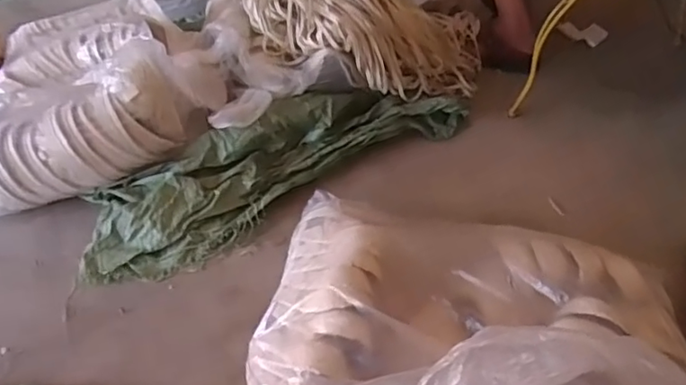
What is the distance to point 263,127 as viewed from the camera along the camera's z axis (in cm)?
111.1

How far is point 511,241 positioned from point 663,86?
3.349ft

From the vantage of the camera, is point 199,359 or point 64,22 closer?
point 199,359

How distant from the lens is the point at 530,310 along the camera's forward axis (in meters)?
0.744

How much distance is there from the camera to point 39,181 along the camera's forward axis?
1018 mm

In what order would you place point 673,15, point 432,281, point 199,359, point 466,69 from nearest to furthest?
point 432,281
point 199,359
point 466,69
point 673,15

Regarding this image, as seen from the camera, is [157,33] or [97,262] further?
[157,33]

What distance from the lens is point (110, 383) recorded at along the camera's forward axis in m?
0.812

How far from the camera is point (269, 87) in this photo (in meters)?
1.125

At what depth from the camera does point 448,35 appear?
4.479 feet

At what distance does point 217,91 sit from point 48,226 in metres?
0.399

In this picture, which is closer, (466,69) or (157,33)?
(157,33)

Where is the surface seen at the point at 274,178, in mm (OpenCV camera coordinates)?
(-130, -27, 1117)

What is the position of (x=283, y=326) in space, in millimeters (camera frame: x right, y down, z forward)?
(-72, 162, 715)

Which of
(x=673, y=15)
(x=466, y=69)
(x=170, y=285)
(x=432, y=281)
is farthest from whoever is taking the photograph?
(x=673, y=15)

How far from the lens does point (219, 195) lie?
1035mm

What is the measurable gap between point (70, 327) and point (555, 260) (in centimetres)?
71.3

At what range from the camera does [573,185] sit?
109.8 cm

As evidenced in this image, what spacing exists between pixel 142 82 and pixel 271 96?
23.9 cm

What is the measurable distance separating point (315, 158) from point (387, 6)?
35.4 centimetres

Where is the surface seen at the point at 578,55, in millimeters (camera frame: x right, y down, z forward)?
(629, -366, 1536)

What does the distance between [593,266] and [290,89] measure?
0.645 m

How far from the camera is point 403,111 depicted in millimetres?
1191
